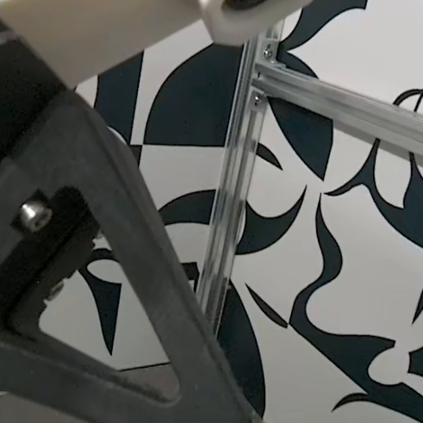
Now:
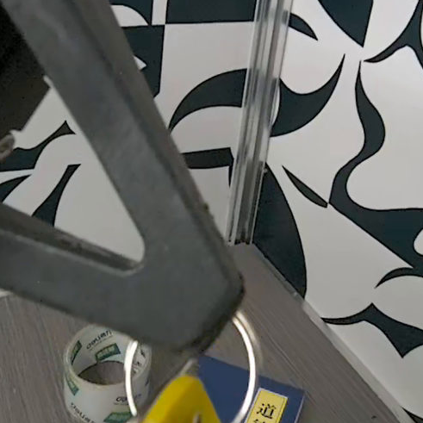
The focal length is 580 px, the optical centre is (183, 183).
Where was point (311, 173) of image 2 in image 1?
[273, 293]
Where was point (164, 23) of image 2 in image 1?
[141, 143]
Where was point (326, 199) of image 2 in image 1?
[287, 320]
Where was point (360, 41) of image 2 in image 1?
[320, 176]
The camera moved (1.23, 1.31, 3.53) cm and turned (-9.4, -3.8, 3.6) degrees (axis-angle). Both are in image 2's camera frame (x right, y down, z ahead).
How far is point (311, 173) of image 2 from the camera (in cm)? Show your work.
Same point in image 1: (273, 293)
Lens distortion: small, but non-square pixels can throw off triangulation
Estimated depth ≈ 75.2 cm
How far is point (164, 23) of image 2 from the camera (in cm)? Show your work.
Same point in image 1: (141, 143)
Lens distortion: small, but non-square pixels can throw off triangulation
Estimated depth ≈ 71.8 cm
